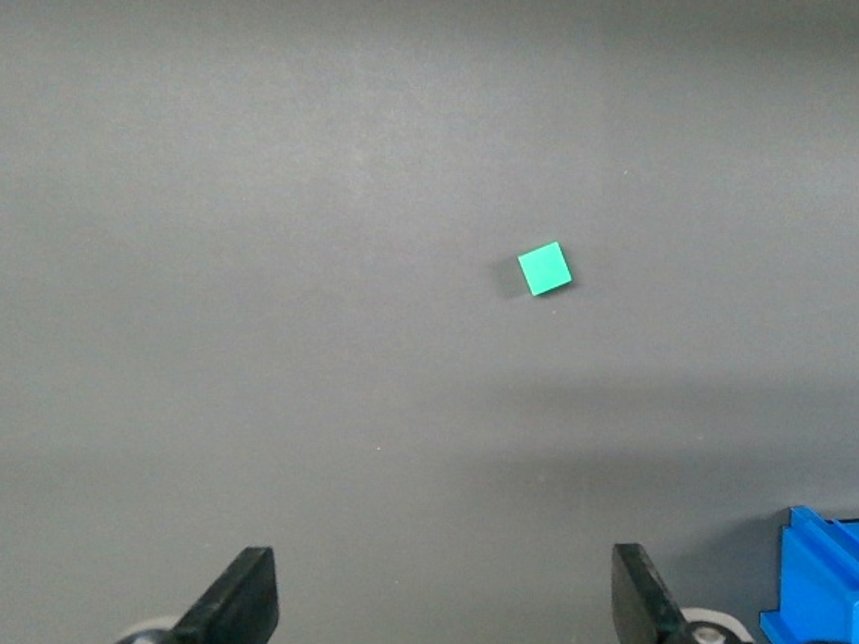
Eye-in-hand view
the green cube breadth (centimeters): 3.8
